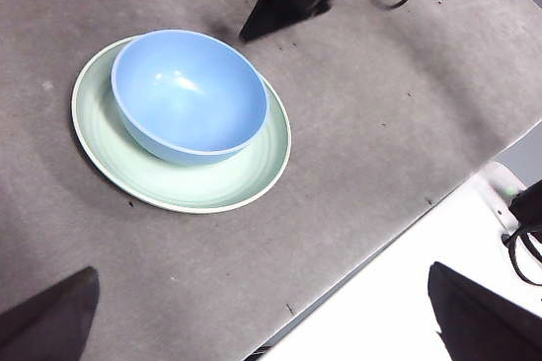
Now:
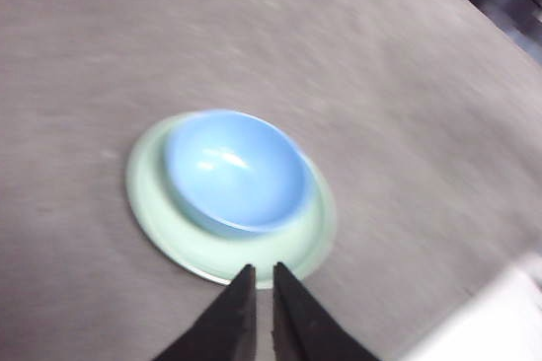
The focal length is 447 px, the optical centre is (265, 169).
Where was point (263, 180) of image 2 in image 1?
[218, 104]
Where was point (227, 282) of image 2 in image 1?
[185, 210]
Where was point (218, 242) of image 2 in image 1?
[174, 170]
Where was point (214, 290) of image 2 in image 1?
[174, 218]
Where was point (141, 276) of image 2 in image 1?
[93, 210]
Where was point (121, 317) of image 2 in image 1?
[75, 251]
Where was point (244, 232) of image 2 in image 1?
[198, 158]
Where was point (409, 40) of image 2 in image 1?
out of view
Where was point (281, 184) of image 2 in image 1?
[238, 107]
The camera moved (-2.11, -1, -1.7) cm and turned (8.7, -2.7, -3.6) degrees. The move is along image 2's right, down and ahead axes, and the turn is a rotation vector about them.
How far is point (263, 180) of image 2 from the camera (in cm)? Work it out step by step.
Match in image 1: (218, 104)
Lens distortion: small
With the camera's turn undone = (218, 104) rotated by (-8.7, 2.7, 3.6) degrees = (242, 170)
Disparity in x = 242 - 263 = -21 px
Pixels from centre = 242 - 265 = -23 px
Depth = (focal length * move right - pixels from centre * move ahead) / disparity = (447 * (-2.11) - (-23) * (-1.7)) / (-21) = (-943.17 - 39.1) / (-21) = -982.27 / (-21) = 46.8 cm
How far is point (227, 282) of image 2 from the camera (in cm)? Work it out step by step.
Match in image 1: (185, 210)
Lens distortion: small
With the camera's turn undone = (185, 210) rotated by (-8.7, 2.7, 3.6) degrees = (200, 275)
Disparity in x = 200 - 227 = -27 px
Pixels from centre = 200 - 265 = -65 px
Depth = (focal length * move right - pixels from centre * move ahead) / disparity = (447 * (-2.11) - (-65) * (-1.7)) / (-27) = (-943.17 - 110.5) / (-27) = -1053.67 / (-27) = 39.0 cm
